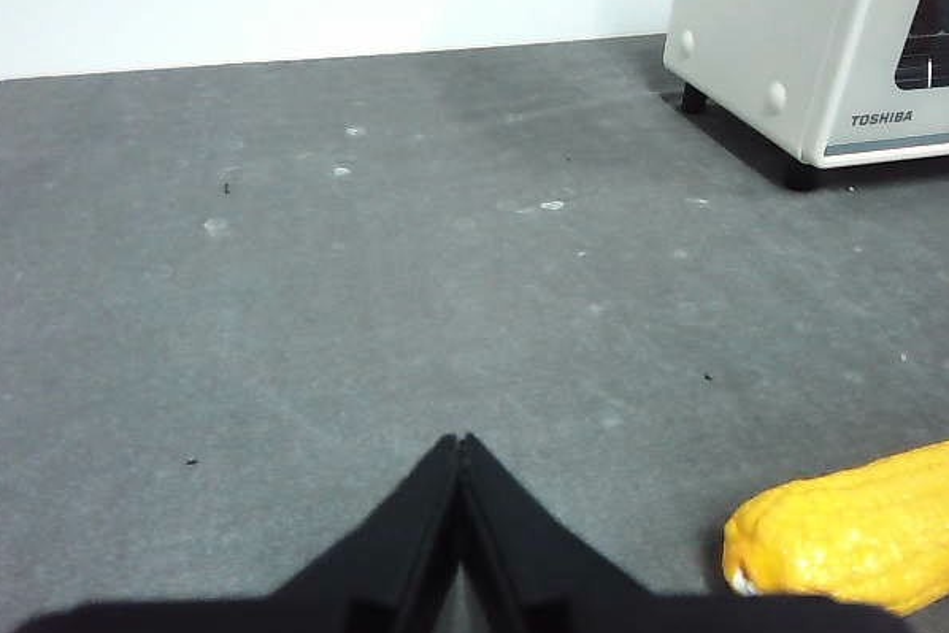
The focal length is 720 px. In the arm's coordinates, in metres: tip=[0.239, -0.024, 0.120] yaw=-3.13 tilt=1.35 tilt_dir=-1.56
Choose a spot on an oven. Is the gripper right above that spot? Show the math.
Oven: at (827, 43)
Spot straight below the gripper: below the picture
Error right in the picture ≈ 0.206 m
Error up in the picture ≈ 0.332 m
Picture right, in the arm's axes = (cos(yaw), sin(yaw)) = (cos(-3.13), sin(-3.13)) = (-1.000, -0.012)
Picture up, in the arm's axes = (-sin(yaw), cos(yaw)) = (0.012, -1.000)
Move = error right × picture right + error up × picture up = 0.206 × (-1.000, -0.012) + 0.332 × (0.012, -1.000) = (-0.202, -0.334) m
Goal = tip + move = (0.239, -0.024) + (-0.202, -0.334) = (0.037, -0.358) m
Distance to move = √((-0.202)² + (-0.334)²) = 0.390 m
Lined up (within 0.02 m)? 0.390 ≥ 0.02, so no
